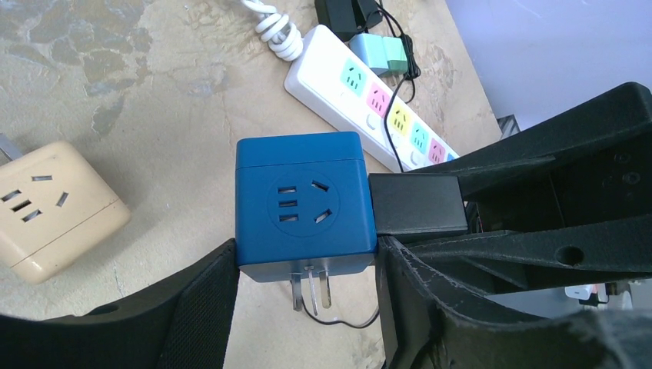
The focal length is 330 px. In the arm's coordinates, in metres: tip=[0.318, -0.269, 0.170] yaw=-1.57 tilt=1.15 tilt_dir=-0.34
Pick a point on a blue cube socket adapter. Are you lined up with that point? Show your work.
Blue cube socket adapter: pixel (304, 213)
Where the gripper would land, going straight down: (313, 241)
Gap right in the image ≈ -0.011 m
Gap up in the image ≈ 0.011 m
Image right, in the arm's axes = (cos(yaw), sin(yaw)) = (cos(-1.57), sin(-1.57)) = (0.001, -1.000)
Image up, in the arm's axes = (-sin(yaw), cos(yaw)) = (1.000, 0.001)
Move = gap right × image right + gap up × image up = -0.011 × (0.001, -1.000) + 0.011 × (1.000, 0.001) = (0.011, 0.011) m
Goal = tip + move = (0.318, -0.269) + (0.011, 0.011) = (0.329, -0.258) m
Length of the move = √(0.011² + 0.011²) = 0.016 m
Lined up (within 0.02 m)? 0.016 < 0.02, so yes
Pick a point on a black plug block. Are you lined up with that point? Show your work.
Black plug block: pixel (417, 201)
Where the gripper would land, going straight down: (313, 241)
Gap right in the image ≈ 0.039 m
Gap up in the image ≈ 0.019 m
Image right, in the arm's axes = (cos(yaw), sin(yaw)) = (cos(-1.57), sin(-1.57)) = (0.001, -1.000)
Image up, in the arm's axes = (-sin(yaw), cos(yaw)) = (1.000, 0.001)
Move = gap right × image right + gap up × image up = 0.039 × (0.001, -1.000) + 0.019 × (1.000, 0.001) = (0.019, -0.039) m
Goal = tip + move = (0.318, -0.269) + (0.019, -0.039) = (0.337, -0.308) m
Length of the move = √(0.019² + (-0.039)²) = 0.043 m
Lined up (within 0.02 m)? 0.043 ≥ 0.02, so no
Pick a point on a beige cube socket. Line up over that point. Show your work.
Beige cube socket: pixel (64, 211)
Where the gripper would land, going straight down: (313, 241)
Gap right in the image ≈ -0.092 m
Gap up in the image ≈ 0.015 m
Image right, in the arm's axes = (cos(yaw), sin(yaw)) = (cos(-1.57), sin(-1.57)) = (0.001, -1.000)
Image up, in the arm's axes = (-sin(yaw), cos(yaw)) = (1.000, 0.001)
Move = gap right × image right + gap up × image up = -0.092 × (0.001, -1.000) + 0.015 × (1.000, 0.001) = (0.015, 0.092) m
Goal = tip + move = (0.318, -0.269) + (0.015, 0.092) = (0.333, -0.177) m
Length of the move = √(0.015² + 0.092²) = 0.093 m
Lined up already (within 0.02 m)? 0.093 ≥ 0.02, so no
